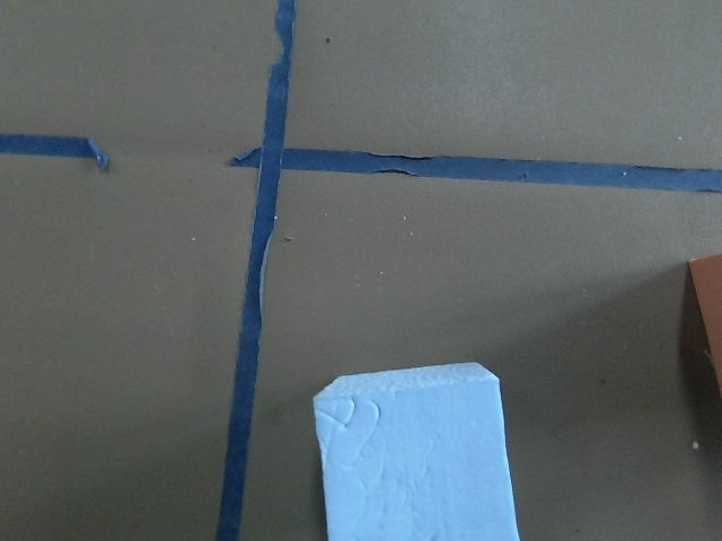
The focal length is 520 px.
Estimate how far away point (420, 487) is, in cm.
16.1
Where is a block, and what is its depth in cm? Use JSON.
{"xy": [414, 462], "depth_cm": 16.2}
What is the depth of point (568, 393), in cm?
21.6
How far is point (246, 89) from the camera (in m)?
0.243
